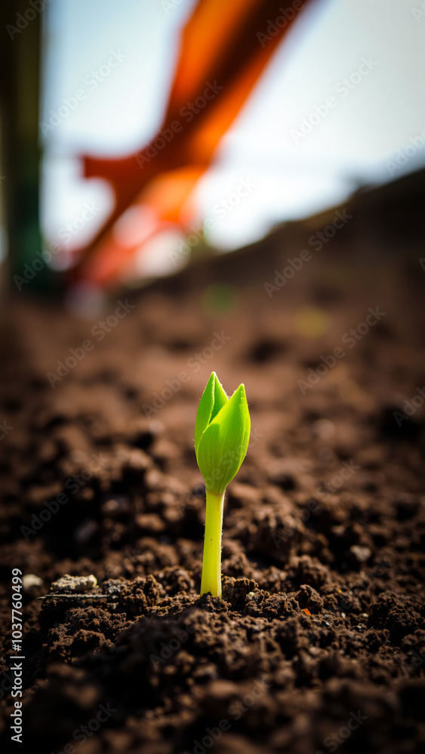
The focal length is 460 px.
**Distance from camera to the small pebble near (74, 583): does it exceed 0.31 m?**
no

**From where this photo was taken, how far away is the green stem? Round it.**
0.11 m

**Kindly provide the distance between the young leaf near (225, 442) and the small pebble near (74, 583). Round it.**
0.06 m

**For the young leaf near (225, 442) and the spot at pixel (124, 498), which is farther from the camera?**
the spot at pixel (124, 498)

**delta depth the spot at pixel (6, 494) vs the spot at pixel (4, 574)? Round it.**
0.03 m

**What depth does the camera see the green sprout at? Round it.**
0.11 m

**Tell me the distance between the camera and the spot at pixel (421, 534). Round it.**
0.16 m

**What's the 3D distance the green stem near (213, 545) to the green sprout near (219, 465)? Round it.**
0.02 m

